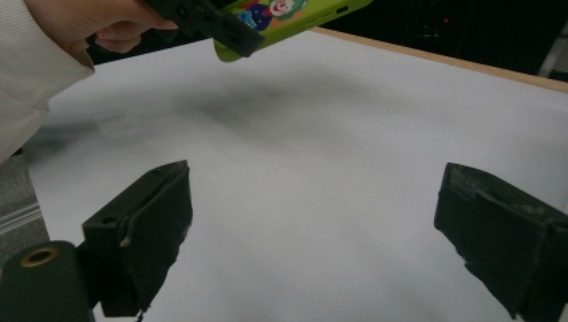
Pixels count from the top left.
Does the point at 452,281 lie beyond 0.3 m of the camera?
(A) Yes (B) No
B

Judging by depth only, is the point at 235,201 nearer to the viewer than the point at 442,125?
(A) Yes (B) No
A

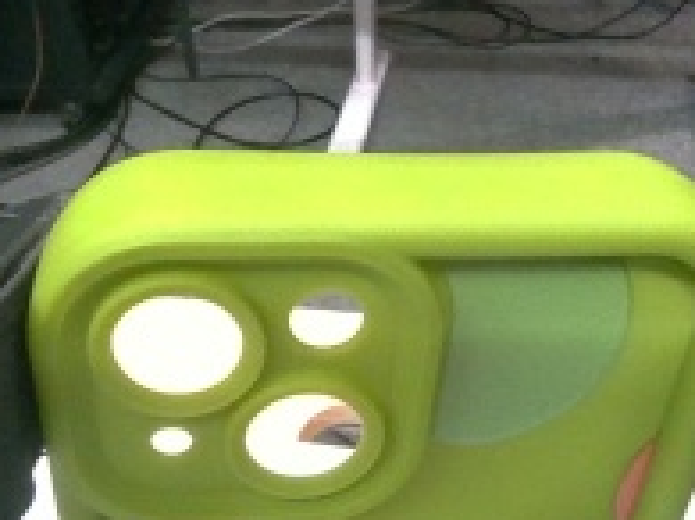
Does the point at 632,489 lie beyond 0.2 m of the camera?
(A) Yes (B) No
B

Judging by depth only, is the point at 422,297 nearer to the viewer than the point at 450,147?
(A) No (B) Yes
B

